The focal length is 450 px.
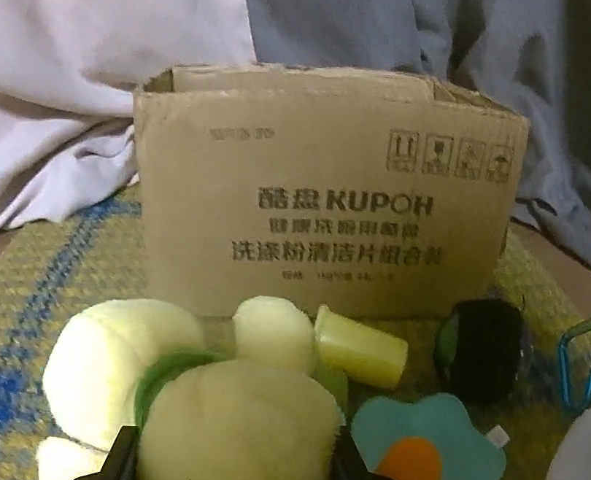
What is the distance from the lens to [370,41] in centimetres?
44.5

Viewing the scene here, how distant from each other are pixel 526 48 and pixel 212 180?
0.393m

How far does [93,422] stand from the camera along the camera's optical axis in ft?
0.368

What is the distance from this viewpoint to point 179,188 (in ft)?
0.788

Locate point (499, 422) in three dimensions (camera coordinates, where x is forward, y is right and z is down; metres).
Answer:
(0.225, 0.120, 0.097)

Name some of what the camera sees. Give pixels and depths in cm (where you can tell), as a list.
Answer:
- open cardboard box (330, 201): 25.2 cm
- yellow duck plush (231, 471): 8.8 cm
- blue carabiner (585, 362)
- yellow-green cup (362, 351): 23.6 cm
- teal flower toy (428, 464): 10.6 cm

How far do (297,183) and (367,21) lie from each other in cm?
28.6

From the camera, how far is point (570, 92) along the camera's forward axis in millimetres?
490

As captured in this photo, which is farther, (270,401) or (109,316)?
(109,316)

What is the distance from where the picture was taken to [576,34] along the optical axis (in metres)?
0.454

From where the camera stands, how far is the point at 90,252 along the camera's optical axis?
0.363 meters

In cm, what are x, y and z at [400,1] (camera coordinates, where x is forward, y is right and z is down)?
(41.8, 11.3, -25.1)

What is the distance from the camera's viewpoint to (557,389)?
9.82 inches

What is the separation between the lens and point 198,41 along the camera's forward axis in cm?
44.2

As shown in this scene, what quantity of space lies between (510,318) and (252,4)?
0.434m

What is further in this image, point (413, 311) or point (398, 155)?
point (413, 311)

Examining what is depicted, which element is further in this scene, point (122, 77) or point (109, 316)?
point (122, 77)

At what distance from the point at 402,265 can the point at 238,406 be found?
19.7cm
